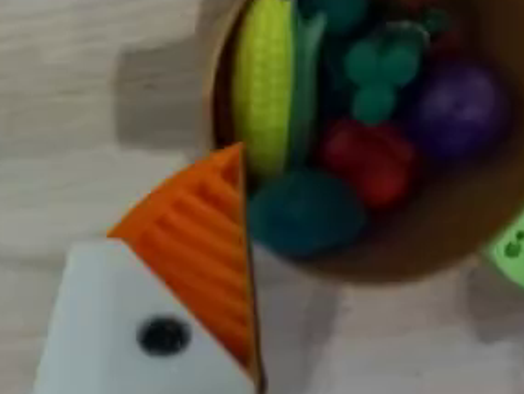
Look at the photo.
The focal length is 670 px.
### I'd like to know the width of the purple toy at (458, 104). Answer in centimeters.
Approx. 3.9 cm.

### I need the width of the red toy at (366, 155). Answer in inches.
Approx. 1.2 in.

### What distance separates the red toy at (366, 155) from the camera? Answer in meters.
Approx. 0.286 m.

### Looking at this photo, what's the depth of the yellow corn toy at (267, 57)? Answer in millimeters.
Approx. 245 mm.

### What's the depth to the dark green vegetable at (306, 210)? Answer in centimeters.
Approx. 27.5 cm.

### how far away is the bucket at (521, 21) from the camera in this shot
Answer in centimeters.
Approx. 26.6 cm.

